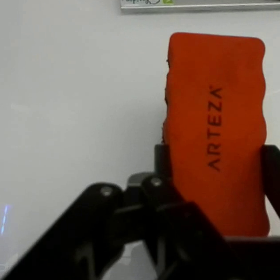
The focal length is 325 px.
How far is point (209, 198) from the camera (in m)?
0.157
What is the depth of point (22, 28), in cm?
29.2
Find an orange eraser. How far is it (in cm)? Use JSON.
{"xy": [217, 78], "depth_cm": 17.0}
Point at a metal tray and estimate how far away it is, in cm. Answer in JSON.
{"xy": [201, 0], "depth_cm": 31.3}
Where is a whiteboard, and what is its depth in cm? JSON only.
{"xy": [2, 123], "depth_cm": 24.8}
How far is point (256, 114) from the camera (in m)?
0.167
